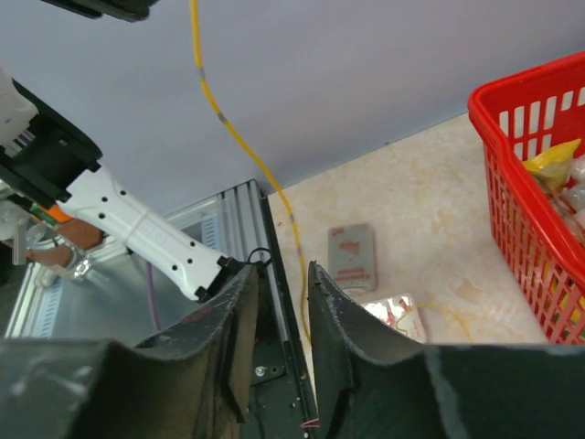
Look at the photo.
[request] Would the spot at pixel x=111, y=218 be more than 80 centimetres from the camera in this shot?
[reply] no
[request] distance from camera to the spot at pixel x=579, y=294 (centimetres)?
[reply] 27.4 centimetres
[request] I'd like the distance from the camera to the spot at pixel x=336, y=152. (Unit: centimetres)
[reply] 74.6 centimetres
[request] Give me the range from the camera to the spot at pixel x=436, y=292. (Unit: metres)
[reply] 0.499 metres
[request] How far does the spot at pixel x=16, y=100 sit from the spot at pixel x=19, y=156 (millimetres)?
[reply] 63 millimetres
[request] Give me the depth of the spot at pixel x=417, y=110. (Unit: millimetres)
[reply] 707 millimetres
